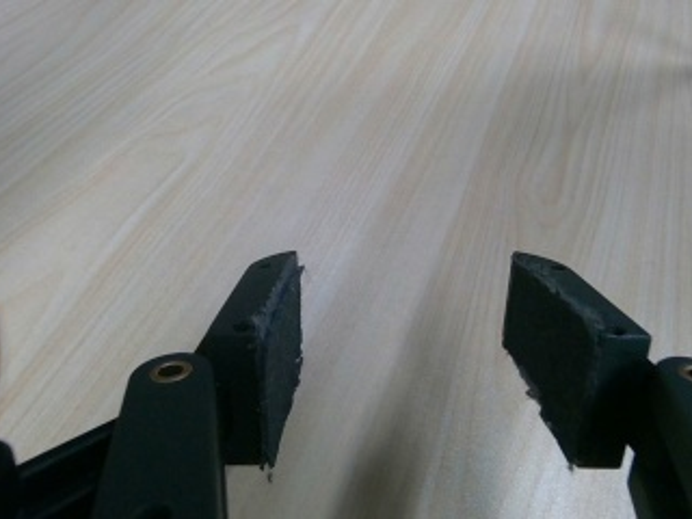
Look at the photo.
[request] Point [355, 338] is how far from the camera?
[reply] 16.4 cm
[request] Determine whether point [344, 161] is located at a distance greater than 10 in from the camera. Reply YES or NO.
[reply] NO
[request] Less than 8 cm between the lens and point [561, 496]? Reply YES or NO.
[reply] NO
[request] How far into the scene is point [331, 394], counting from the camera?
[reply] 15.3 cm
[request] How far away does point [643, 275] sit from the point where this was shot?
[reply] 17.6 cm
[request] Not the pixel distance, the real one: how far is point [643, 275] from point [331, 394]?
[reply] 12.7 cm
